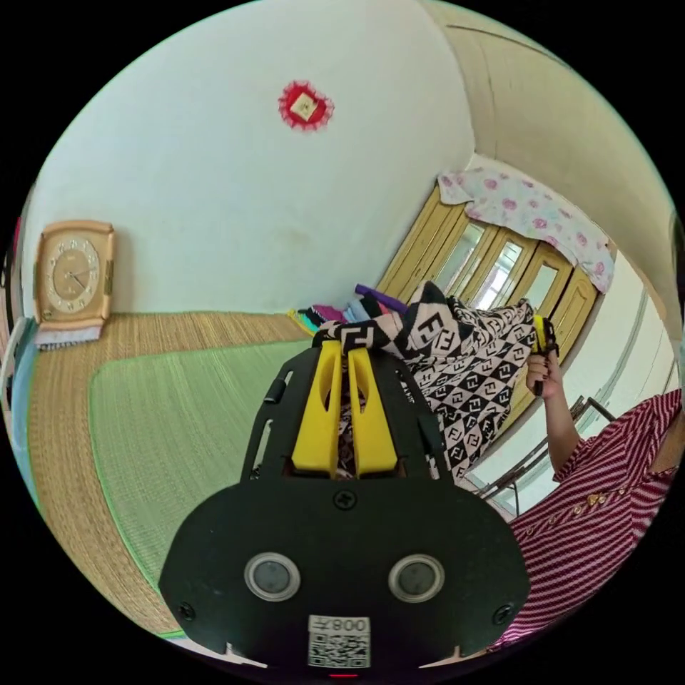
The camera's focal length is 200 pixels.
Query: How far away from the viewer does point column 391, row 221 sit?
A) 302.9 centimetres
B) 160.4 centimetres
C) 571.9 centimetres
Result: B)
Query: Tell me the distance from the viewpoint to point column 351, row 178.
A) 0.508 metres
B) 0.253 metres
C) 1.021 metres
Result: C)
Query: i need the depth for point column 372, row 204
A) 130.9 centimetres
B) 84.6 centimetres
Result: A)
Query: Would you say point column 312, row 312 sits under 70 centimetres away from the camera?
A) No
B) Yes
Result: A)
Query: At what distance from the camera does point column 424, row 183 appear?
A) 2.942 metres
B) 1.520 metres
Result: B)
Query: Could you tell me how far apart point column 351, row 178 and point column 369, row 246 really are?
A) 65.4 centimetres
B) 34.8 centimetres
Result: A)
